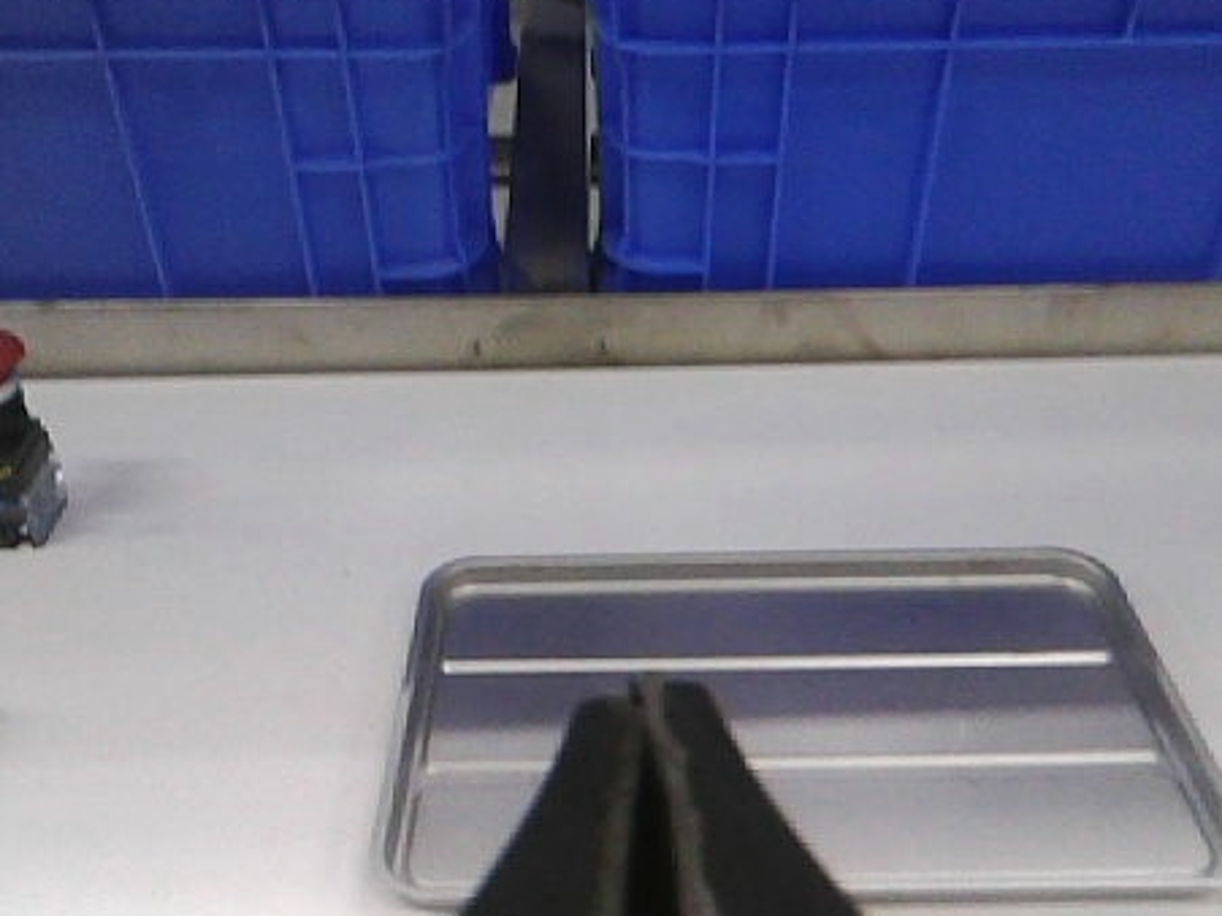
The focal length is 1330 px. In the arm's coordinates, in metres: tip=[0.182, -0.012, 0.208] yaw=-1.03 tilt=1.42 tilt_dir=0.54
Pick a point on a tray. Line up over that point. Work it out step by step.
Tray: at (963, 722)
Where the gripper would land: below the image
Error right in the image ≈ 0.092 m
Error up in the image ≈ 0.223 m
Image right, in the arm's axes = (cos(yaw), sin(yaw)) = (cos(-1.03), sin(-1.03)) = (0.515, -0.857)
Image up, in the arm's axes = (-sin(yaw), cos(yaw)) = (0.857, 0.515)
Move = error right * image right + error up * image up = 0.092 * (0.515, -0.857) + 0.223 * (0.857, 0.515) = (0.238, 0.036) m
Goal = tip + move = (0.182, -0.012) + (0.238, 0.036) = (0.420, 0.024) m
Length of the move = sqrt(0.238^2 + 0.036^2) = 0.241 m
Lined up already (within 0.02 m)? 0.241 >= 0.02, so no
